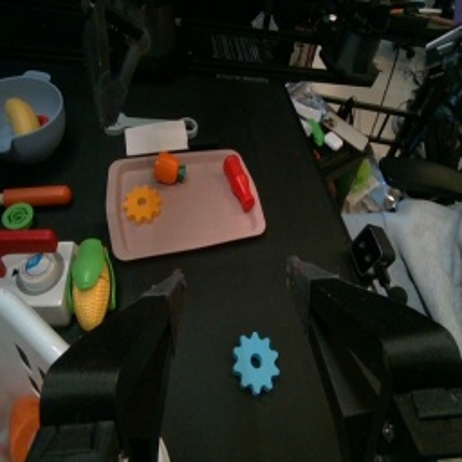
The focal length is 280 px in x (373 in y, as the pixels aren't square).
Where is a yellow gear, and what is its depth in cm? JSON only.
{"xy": [141, 204], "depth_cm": 42.7}
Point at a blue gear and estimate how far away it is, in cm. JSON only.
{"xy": [255, 363], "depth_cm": 32.9}
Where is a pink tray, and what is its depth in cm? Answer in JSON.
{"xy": [199, 226], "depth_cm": 42.3}
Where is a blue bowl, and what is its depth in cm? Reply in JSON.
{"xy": [46, 141], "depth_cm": 41.8}
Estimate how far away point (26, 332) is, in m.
0.203
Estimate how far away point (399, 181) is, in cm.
73.5
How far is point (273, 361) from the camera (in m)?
0.323
